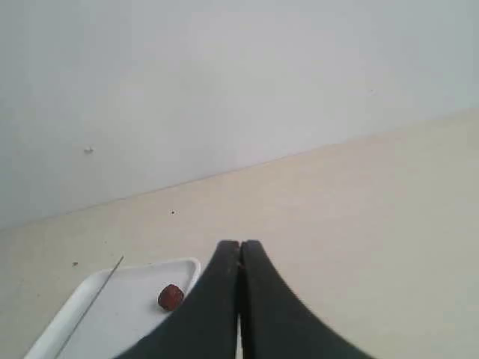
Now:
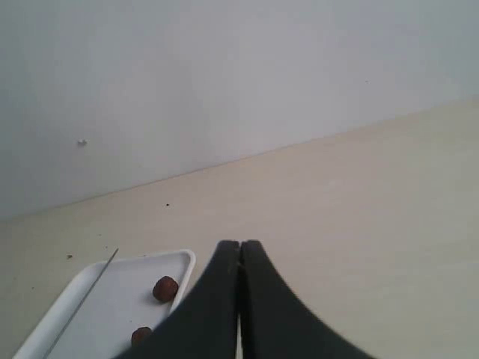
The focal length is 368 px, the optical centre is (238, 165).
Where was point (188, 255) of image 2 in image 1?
[193, 263]
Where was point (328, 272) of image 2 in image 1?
[333, 282]
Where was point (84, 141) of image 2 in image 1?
[90, 149]
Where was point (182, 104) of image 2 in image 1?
[188, 113]
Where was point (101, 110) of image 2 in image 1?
[108, 118]
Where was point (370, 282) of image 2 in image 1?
[374, 292]
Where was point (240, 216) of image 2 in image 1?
[245, 225]
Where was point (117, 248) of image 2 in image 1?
[123, 255]
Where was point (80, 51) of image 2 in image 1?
[89, 61]
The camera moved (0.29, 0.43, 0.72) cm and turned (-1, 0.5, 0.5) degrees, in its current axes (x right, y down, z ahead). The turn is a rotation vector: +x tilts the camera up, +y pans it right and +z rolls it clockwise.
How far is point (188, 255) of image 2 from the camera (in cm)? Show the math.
Same point in image 1: (193, 263)
Lens distortion: small
Without the rotation = (193, 263) rotated by (1, -0.5, -0.5) degrees = (191, 257)
Disparity in x = 191 − 188 = 3 px, too small to triangulate
Depth by eye ≈ 47.5 cm
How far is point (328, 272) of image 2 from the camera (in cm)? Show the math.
Same point in image 1: (333, 282)
Lens distortion: small
Without the rotation = (333, 282) rotated by (1, -0.5, -0.5) degrees = (330, 274)
Disparity in x = 330 − 328 = 2 px, too small to triangulate
Depth by eye ≈ 38.9 cm
